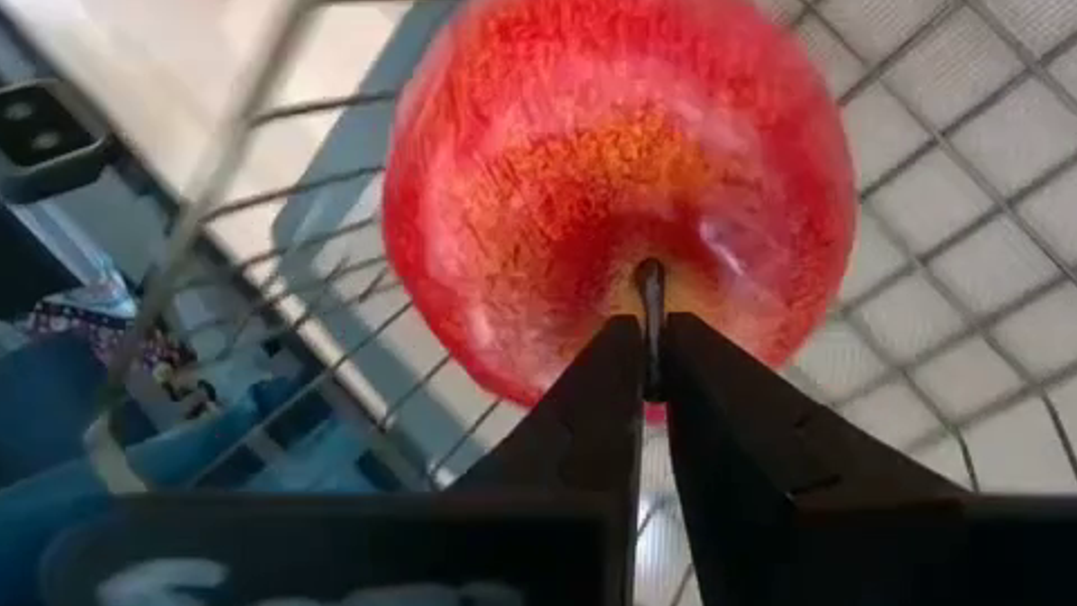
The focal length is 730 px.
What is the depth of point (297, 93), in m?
0.290
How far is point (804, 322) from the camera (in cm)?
11.1
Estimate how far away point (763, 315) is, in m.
0.107
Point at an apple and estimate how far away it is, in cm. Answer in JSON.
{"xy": [615, 135], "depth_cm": 9.9}
